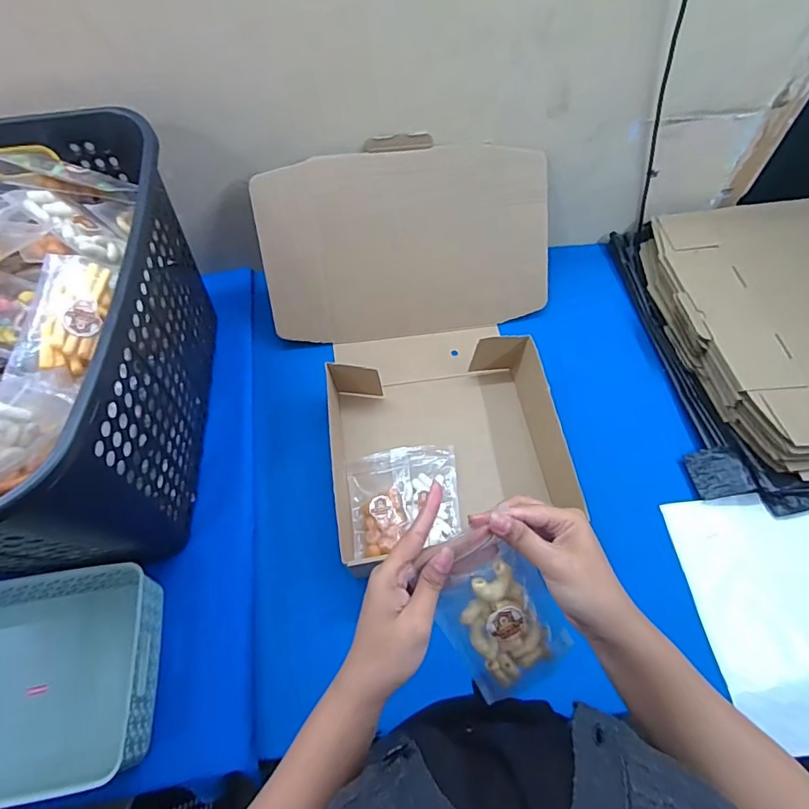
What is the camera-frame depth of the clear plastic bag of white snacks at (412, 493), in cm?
73.4
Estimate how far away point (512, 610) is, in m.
0.40
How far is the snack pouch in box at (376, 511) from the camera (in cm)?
72.1
